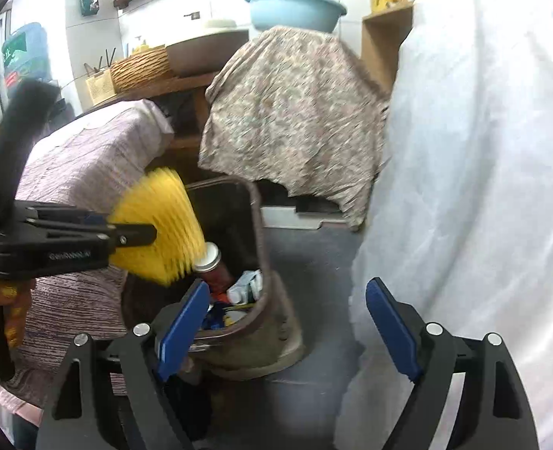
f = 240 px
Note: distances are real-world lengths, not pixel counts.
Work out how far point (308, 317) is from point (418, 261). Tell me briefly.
I'd say 52.5 cm.
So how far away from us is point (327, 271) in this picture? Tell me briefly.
The camera is 87.6 cm from point (327, 271).
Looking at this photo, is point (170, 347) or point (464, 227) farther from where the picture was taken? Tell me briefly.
Point (464, 227) is farther.
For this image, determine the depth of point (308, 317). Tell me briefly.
Somewhere near 75.6 cm.
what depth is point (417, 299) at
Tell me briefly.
Estimated at 29.9 cm.
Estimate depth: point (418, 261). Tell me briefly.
Roughly 31.2 cm.
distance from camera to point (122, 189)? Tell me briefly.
Close to 26.1 cm.
